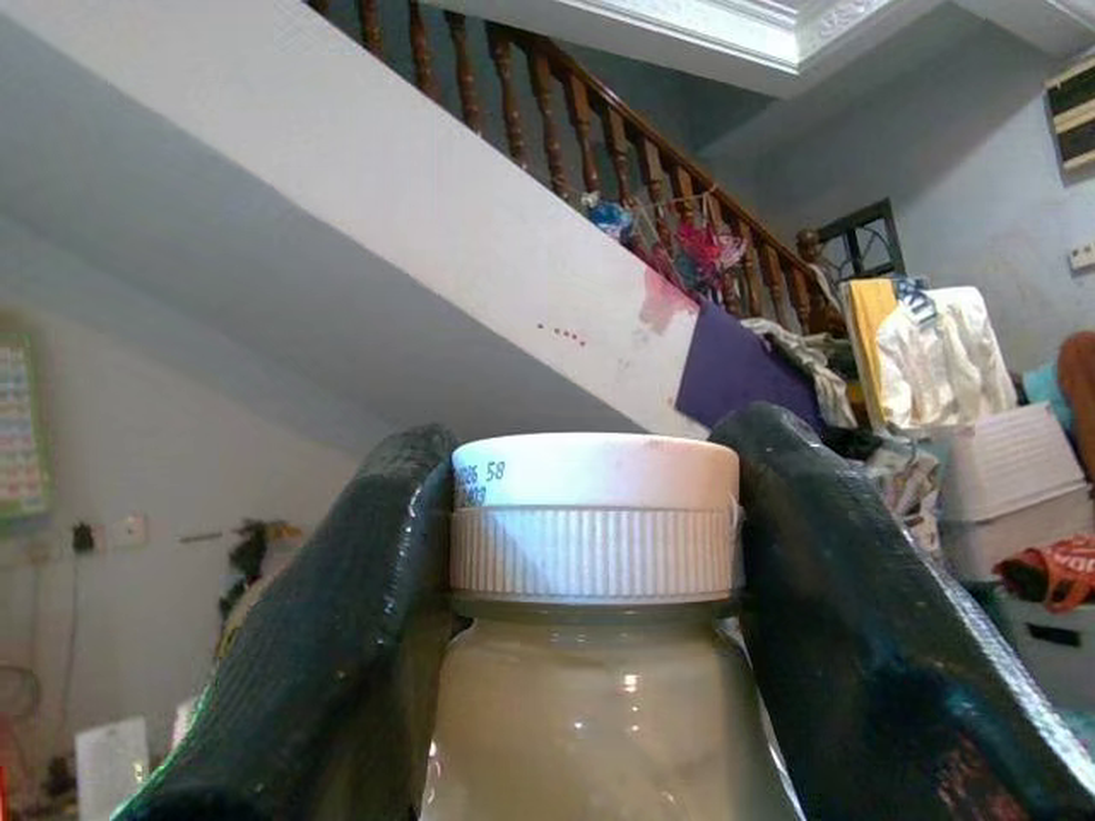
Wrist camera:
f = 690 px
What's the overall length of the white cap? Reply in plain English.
I make the white cap about 3 cm.

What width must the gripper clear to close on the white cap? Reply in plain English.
Probably around 2 cm.

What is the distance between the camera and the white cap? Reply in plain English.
About 7 cm from the camera.

